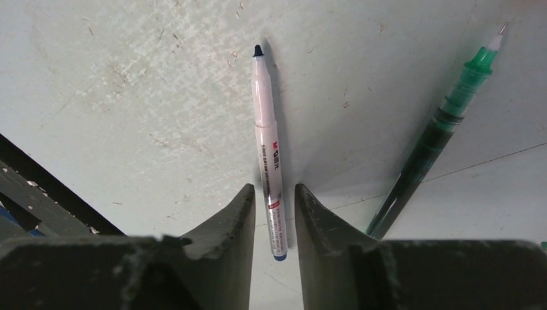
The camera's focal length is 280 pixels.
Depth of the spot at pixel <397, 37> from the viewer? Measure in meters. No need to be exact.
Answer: 0.10
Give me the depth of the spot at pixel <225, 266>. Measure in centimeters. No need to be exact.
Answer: 6
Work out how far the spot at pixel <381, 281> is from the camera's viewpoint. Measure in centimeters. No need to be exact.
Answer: 4
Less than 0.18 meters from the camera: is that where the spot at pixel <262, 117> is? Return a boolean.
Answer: true
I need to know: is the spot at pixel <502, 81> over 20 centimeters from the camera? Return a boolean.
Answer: false
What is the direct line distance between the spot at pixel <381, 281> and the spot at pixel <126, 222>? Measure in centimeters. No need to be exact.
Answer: 21
